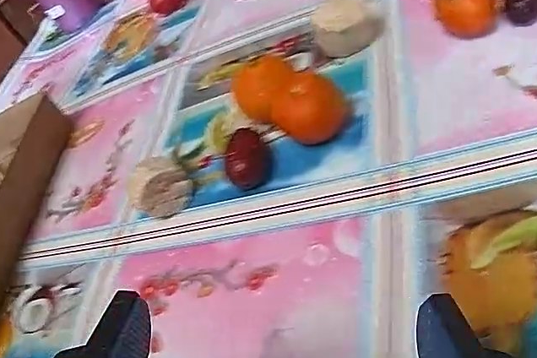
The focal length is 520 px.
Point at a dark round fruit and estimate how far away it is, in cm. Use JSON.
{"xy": [248, 163], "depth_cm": 23.1}
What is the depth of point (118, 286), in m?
0.24
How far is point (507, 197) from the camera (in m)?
0.17
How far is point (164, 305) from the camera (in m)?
0.22
